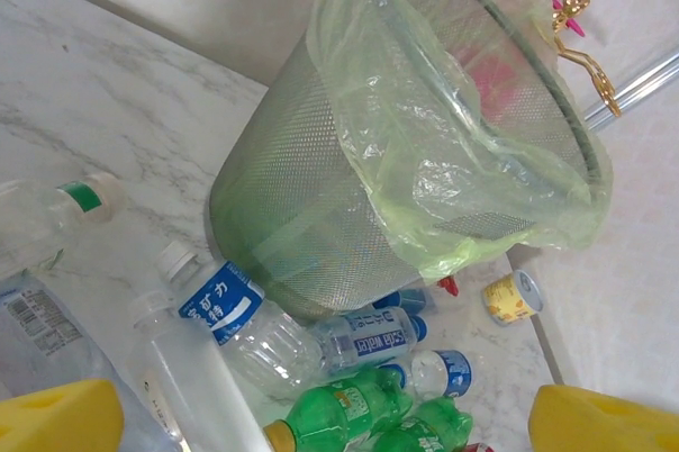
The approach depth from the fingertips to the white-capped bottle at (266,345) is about 0.218 m.
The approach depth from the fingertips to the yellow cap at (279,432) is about 0.169 m.
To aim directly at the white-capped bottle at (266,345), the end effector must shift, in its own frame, down.
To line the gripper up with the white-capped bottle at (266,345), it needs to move 0.050 m left.
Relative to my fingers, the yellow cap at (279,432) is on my left.
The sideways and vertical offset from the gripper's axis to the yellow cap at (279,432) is 0.037 m left and 0.211 m down.
